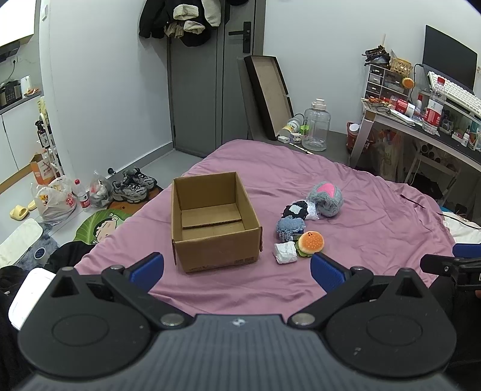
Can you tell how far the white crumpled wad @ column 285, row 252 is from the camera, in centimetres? about 41.1 cm
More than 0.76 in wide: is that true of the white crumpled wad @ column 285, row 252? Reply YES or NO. YES
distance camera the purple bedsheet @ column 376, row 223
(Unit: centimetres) about 49.6 cm
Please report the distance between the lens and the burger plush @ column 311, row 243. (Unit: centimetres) about 42.4 cm
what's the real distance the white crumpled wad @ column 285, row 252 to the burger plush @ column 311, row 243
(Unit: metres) about 0.060 m
